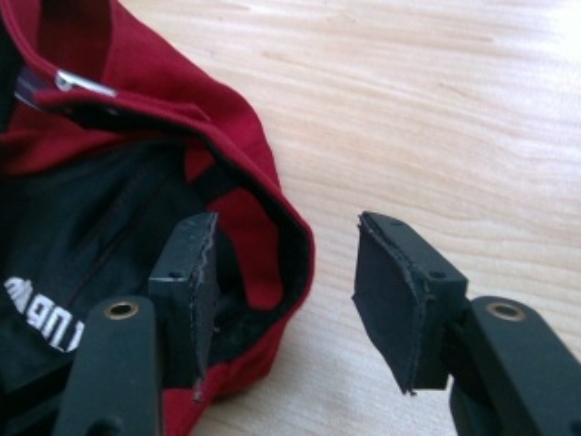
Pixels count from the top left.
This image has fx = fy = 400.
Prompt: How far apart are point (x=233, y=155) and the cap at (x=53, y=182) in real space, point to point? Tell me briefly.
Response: I get 13.1 cm.

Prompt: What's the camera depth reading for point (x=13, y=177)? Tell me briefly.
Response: Somewhere near 19.5 cm.

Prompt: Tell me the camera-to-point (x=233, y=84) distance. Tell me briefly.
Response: Point (x=233, y=84) sits about 25.4 cm away.

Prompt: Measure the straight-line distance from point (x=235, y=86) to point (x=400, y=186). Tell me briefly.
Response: The distance is about 12.4 cm.

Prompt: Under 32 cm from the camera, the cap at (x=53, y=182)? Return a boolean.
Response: True

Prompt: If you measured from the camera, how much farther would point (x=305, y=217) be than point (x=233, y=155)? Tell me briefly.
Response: Point (x=305, y=217) sits 7.5 cm further back.

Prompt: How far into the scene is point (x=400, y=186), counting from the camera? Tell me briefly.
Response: Roughly 20.5 cm from the viewpoint.

